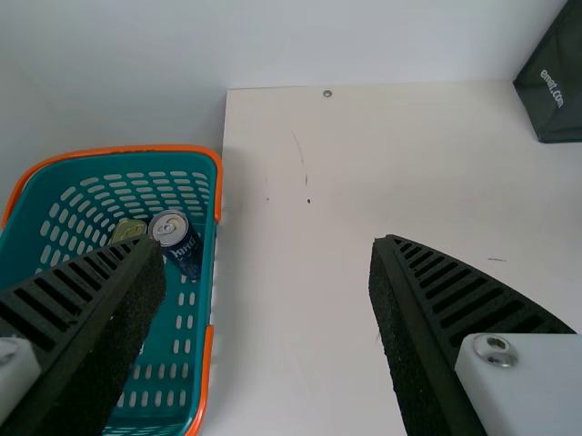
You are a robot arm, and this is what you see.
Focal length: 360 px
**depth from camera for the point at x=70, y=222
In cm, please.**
That's 52.7cm.

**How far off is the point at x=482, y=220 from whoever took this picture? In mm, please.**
Maybe 481mm.

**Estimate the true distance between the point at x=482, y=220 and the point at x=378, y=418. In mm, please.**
Approximately 288mm.

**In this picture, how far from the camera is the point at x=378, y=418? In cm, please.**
It's 38.1cm away.

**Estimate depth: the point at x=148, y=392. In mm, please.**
524mm from the camera.

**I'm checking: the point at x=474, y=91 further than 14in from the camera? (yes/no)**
yes

